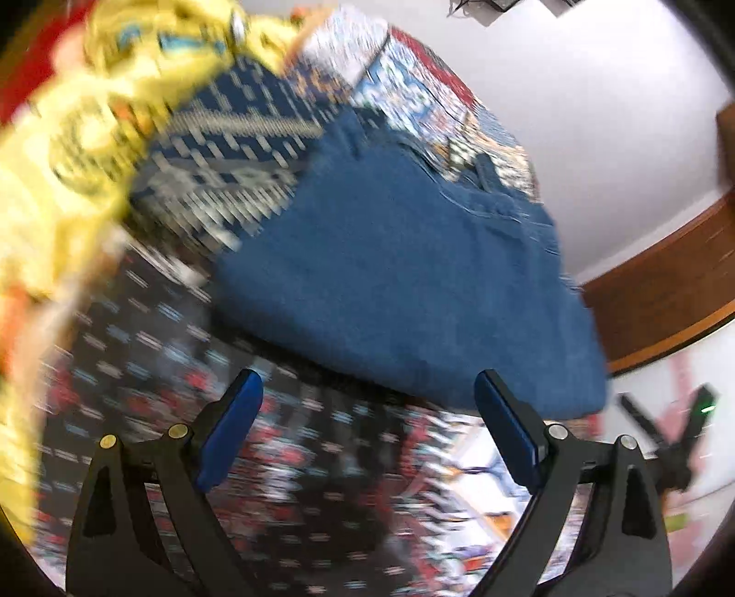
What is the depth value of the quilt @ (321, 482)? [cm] Approximately 11.6 cm.
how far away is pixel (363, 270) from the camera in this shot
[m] Approximately 0.146 m.
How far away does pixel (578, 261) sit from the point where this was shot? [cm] Approximately 173.4 cm.
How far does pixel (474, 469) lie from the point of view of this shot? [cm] Approximately 13.8 cm.
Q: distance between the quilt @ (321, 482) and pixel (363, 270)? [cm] Approximately 11.1 cm.
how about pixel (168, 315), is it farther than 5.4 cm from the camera Yes.
